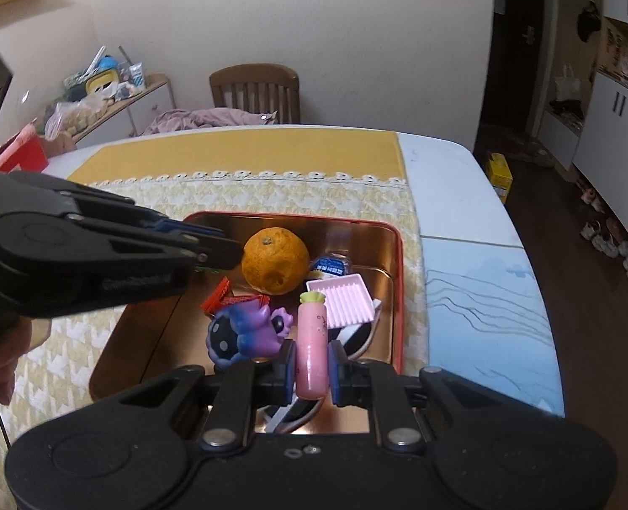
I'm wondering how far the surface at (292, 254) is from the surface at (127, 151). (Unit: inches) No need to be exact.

About 22 in apart.

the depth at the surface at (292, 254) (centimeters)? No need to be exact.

The surface at (292, 254) sits about 23 cm away.

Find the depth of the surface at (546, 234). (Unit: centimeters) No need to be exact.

It's about 140 cm away.

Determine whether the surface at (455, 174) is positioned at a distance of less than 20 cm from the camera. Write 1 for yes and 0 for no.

0

